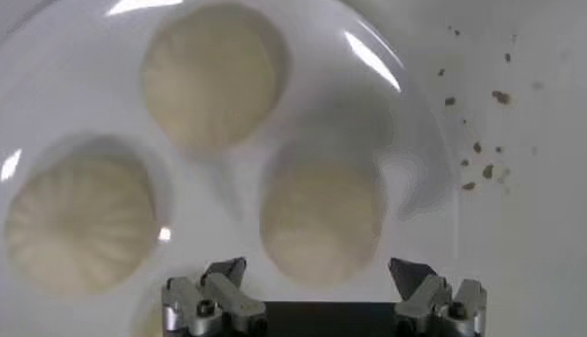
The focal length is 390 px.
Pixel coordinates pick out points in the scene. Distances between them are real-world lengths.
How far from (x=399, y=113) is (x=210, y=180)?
0.438 ft

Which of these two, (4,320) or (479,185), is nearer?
(4,320)

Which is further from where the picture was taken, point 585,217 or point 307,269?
point 585,217

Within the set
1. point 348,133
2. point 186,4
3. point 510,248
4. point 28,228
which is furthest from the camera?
point 510,248

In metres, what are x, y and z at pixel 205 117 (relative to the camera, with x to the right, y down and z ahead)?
(-0.055, -0.031, 0.241)

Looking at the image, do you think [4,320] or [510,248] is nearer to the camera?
[4,320]

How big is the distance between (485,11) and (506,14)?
17mm

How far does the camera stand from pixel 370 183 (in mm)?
267

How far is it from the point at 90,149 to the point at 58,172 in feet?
0.103

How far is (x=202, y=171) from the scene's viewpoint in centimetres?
25.6

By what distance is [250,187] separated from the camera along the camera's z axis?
26.1cm

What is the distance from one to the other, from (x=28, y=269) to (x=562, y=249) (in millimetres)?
368

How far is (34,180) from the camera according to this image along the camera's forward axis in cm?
21.3

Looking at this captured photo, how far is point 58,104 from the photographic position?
23.6cm

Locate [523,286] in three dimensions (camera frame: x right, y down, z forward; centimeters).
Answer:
(18.1, 9.3, 29.5)

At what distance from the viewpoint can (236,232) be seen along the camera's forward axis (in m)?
0.261

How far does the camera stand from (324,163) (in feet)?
0.868

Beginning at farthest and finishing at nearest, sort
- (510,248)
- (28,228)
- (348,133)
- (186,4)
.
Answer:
(510,248), (348,133), (186,4), (28,228)

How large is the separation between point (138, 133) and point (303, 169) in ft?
0.360

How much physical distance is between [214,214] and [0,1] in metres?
0.185

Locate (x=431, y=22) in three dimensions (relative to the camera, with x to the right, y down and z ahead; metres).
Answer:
(0.100, -0.105, 0.277)

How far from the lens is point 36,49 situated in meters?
0.226

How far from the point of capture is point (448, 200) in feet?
0.886
